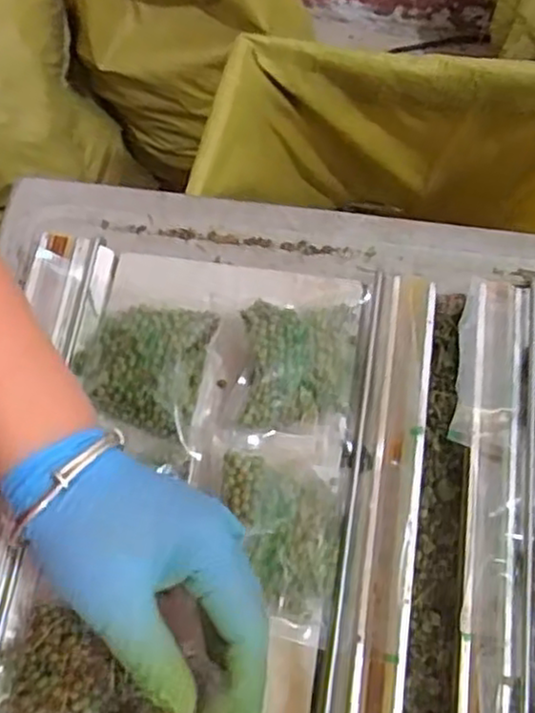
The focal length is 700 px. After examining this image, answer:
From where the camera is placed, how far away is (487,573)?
15.09 inches

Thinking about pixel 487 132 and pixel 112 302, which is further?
pixel 487 132

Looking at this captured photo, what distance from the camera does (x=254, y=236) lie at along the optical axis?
19.79 inches

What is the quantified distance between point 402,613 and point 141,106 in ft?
3.190

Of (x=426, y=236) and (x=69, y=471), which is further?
(x=426, y=236)

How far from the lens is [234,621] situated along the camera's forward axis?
0.952ft

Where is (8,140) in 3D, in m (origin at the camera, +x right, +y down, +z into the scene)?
(-0.369, -0.308, 1.032)

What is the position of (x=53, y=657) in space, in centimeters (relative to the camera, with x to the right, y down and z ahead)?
(-11.2, 15.8, 37.1)

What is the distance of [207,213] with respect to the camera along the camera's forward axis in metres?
0.510

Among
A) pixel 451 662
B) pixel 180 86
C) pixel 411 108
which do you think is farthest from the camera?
pixel 180 86

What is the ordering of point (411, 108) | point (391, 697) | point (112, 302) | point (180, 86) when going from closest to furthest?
point (391, 697)
point (112, 302)
point (411, 108)
point (180, 86)

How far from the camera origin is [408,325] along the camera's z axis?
1.444 ft

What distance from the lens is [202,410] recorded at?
17.27 inches

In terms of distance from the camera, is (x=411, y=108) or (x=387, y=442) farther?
(x=411, y=108)

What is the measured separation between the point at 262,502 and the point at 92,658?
11.9 centimetres

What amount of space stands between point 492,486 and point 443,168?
0.575m

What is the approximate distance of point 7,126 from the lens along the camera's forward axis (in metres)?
1.027

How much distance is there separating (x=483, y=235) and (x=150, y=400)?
25.9 cm

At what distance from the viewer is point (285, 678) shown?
386mm

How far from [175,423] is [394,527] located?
5.56 inches

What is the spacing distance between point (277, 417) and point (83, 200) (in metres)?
0.228

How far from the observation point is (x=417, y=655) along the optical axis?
0.404 m

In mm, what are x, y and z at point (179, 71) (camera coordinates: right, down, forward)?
(-130, -425, 1065)
